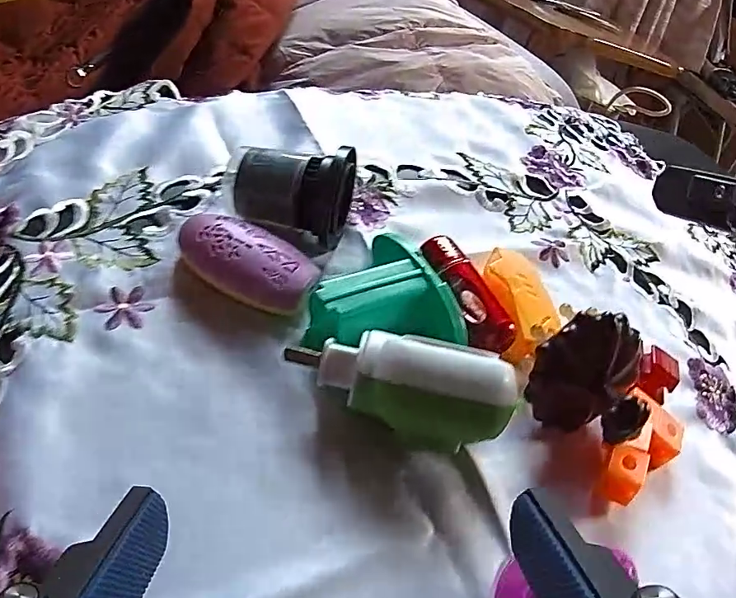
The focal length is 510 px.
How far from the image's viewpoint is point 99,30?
0.481m

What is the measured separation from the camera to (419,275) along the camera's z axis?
9.30 inches

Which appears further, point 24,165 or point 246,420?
point 24,165

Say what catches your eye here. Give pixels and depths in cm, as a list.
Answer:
- embroidered cloth (267, 517): 17.3 cm

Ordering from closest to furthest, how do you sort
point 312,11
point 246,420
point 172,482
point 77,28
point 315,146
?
1. point 172,482
2. point 246,420
3. point 315,146
4. point 77,28
5. point 312,11

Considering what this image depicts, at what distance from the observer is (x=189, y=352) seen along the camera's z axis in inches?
8.47

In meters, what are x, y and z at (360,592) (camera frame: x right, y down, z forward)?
(-0.002, 0.105, 0.161)

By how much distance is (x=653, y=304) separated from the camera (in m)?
0.329

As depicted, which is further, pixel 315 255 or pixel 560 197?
pixel 560 197

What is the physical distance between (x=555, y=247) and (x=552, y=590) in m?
0.278

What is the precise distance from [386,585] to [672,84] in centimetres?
186.1

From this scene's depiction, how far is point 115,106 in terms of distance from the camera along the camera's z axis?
1.148 feet

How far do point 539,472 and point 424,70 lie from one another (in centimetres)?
47.7

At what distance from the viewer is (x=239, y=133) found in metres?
0.347

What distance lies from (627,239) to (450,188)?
0.158 m

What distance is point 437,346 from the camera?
191 millimetres

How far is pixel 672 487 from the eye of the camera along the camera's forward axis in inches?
8.75

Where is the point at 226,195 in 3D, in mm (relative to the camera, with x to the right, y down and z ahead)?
(-84, -63, 292)
